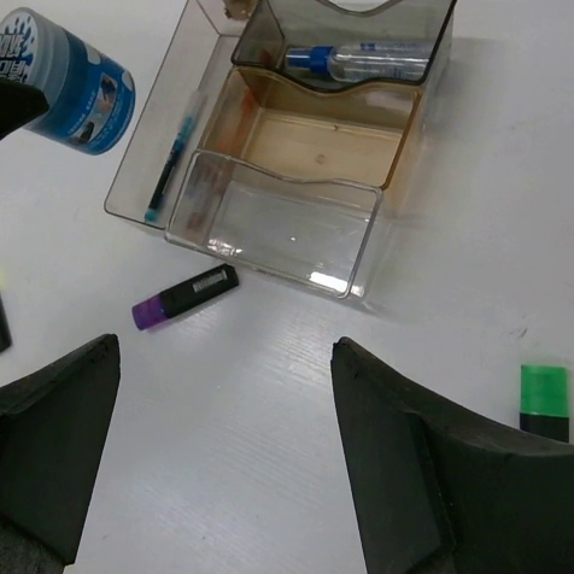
Along the gripper's pointing direction, the bottle at (x=385, y=59) lies ahead of the fingertips by thirty-one centimetres.
The gap from the gripper tips to the green highlighter is around twenty-six centimetres.
To bring the tool in line with the bottle at (x=385, y=59), nudge it right.
In the pointing direction, the distance still to close between the jaws and the slim blue pen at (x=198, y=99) is thirty-eight centimetres.
